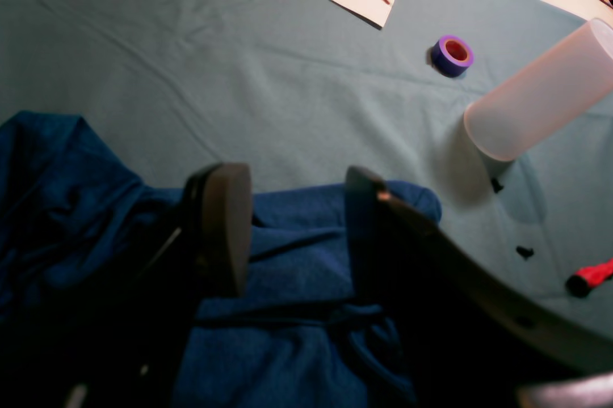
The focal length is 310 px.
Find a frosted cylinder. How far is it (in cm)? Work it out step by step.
Pixel: (547, 93)
Endpoints: (528, 64), (569, 122)
Apparent span = sqrt((569 - 528)^2 + (122 - 64)^2) = 71 px
Real span: about 6.9 cm
Distance from the camera = focal length * real span / apparent span = 310 * 6.9 / 71 = 30.1 cm
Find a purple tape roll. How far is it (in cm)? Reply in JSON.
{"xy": [452, 55], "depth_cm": 39.4}
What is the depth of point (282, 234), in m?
0.22
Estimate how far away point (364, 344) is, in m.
0.23
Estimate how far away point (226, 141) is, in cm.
26.8
